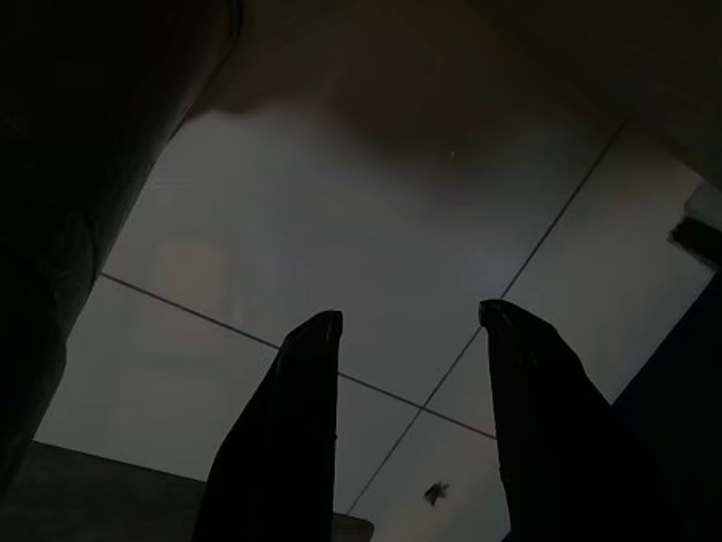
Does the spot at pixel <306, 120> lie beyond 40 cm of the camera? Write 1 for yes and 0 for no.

1

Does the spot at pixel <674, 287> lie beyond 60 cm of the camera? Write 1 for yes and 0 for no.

1

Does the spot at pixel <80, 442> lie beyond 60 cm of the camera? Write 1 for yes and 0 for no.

1

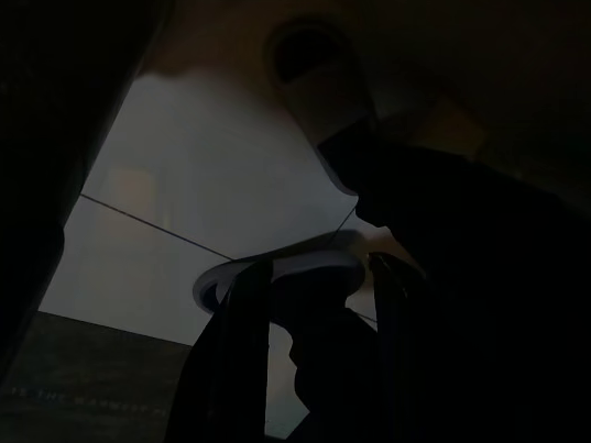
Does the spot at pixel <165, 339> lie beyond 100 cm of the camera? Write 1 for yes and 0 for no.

0

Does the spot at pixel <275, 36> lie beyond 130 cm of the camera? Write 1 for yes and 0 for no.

0

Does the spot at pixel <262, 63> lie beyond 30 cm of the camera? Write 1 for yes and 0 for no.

1

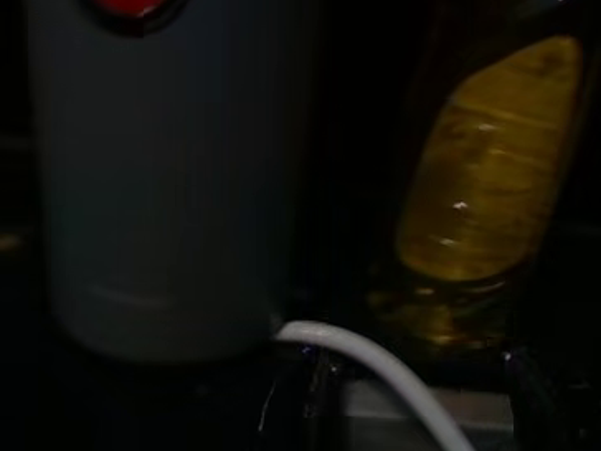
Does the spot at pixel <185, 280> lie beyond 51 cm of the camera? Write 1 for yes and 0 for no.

0

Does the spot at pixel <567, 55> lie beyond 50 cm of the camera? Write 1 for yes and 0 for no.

0

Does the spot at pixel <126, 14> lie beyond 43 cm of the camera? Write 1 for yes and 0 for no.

0

